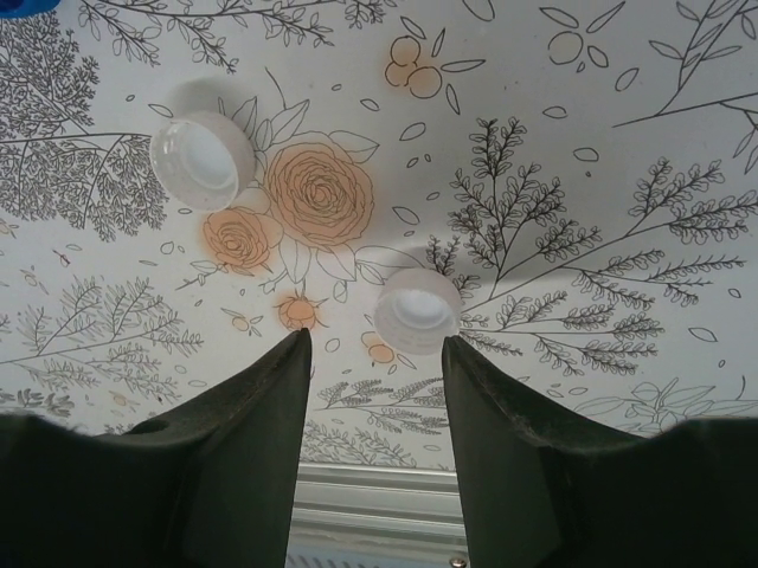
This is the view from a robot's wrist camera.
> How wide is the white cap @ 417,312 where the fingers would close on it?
roughly 0.029 metres
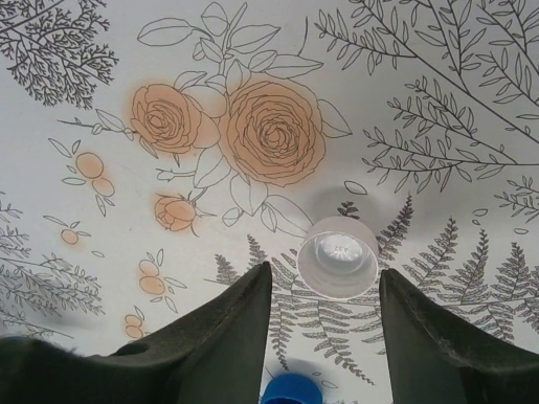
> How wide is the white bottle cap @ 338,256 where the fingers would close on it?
roughly 0.031 metres
